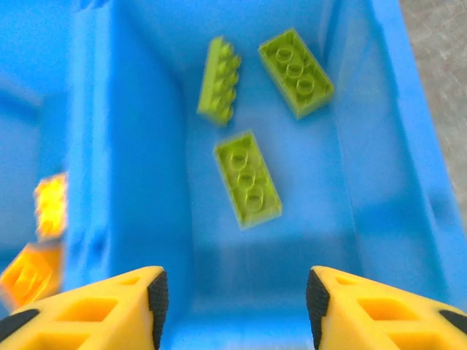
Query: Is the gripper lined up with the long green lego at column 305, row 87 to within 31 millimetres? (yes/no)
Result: No.
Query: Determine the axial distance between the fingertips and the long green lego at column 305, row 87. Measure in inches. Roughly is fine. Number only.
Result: 6
